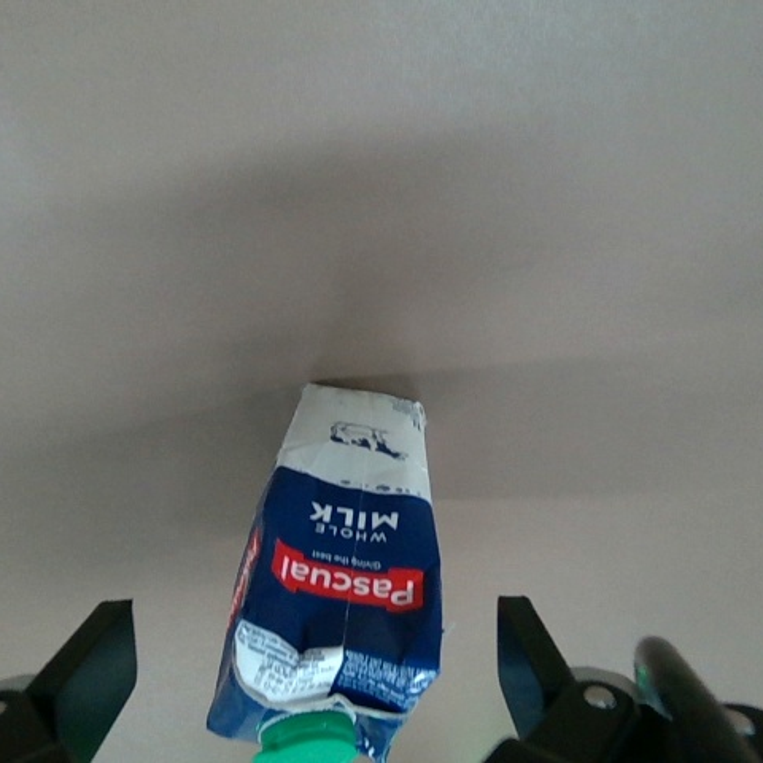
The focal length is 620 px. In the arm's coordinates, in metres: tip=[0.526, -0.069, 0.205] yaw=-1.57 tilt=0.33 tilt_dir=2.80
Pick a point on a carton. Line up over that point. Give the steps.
Carton: pixel (339, 619)
Going straight down, the gripper lands at: (375, 337)
Gap right in the image ≈ 0.003 m
Gap up in the image ≈ -0.030 m
Image right, in the arm's axes = (cos(yaw), sin(yaw)) = (cos(-1.57), sin(-1.57)) = (0.001, -1.000)
Image up, in the arm's axes = (-sin(yaw), cos(yaw)) = (1.000, 0.001)
Move = gap right · image right + gap up · image up = 0.003 · (0.001, -1.000) + (-0.030) · (1.000, 0.001) = (-0.030, -0.003) m
Target = tip + move = (0.526, -0.069) + (-0.030, -0.003) = (0.496, -0.072) m
Distance to move = √((-0.030)² + (-0.003)²) = 0.030 m
Lined up before moving (within 0.02 m)? 0.030 ≥ 0.02, so no
